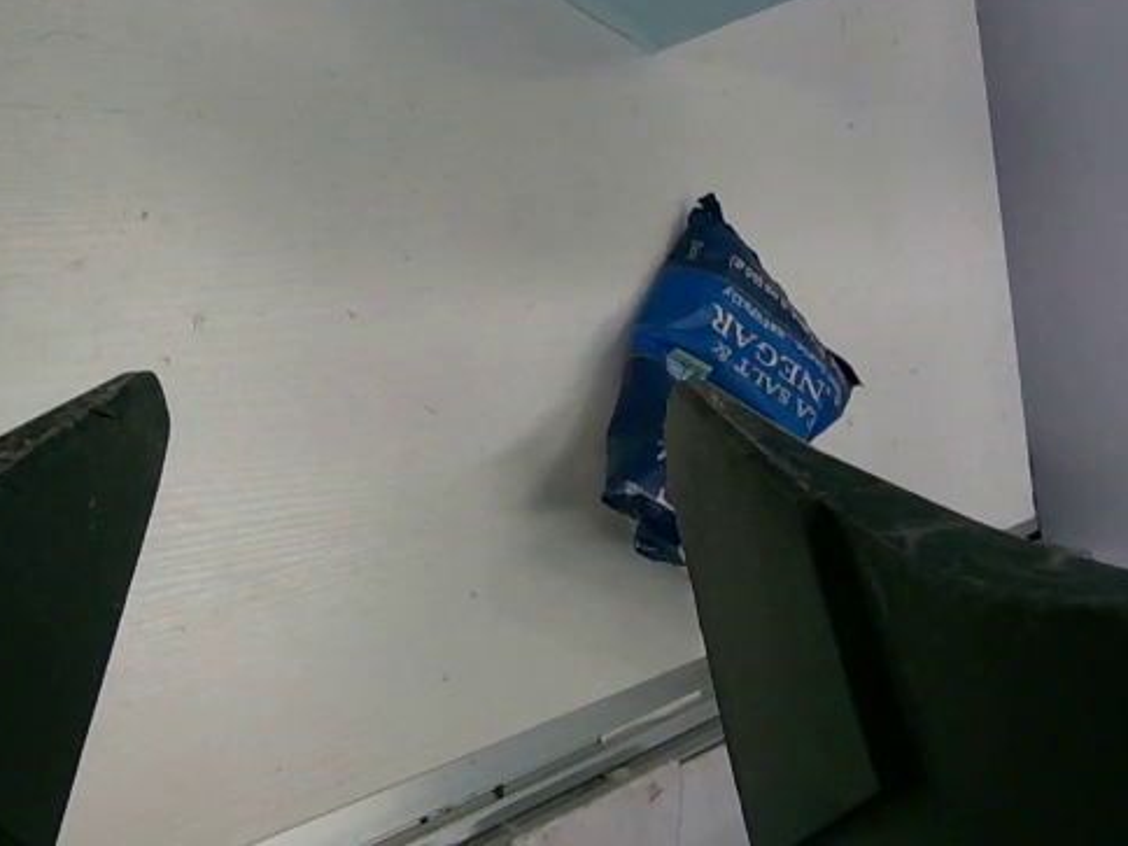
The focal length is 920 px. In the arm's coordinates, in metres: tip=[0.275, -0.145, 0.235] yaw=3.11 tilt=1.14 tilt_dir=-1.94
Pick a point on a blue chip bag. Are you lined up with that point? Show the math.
Blue chip bag: pixel (718, 322)
Going straight down, the gripper lands at: (75, 416)
Error right in the image ~ 0.293 m
Error up in the image ~ 0.050 m
Image right, in the arm's axes = (cos(yaw), sin(yaw)) = (cos(3.11), sin(3.11)) = (-1.000, 0.032)
Image up, in the arm's axes = (-sin(yaw), cos(yaw)) = (-0.032, -1.000)
Move = error right * image right + error up * image up = 0.293 * (-1.000, 0.032) + 0.050 * (-0.032, -1.000) = (-0.295, -0.041) m
New position = tip + move = (0.275, -0.145) + (-0.295, -0.041) = (-0.020, -0.186) m
Length of the move = sqrt((-0.295)**2 + (-0.041)**2) = 0.298 m
Lined up (within 0.02 m)? 0.298 >= 0.02, so no
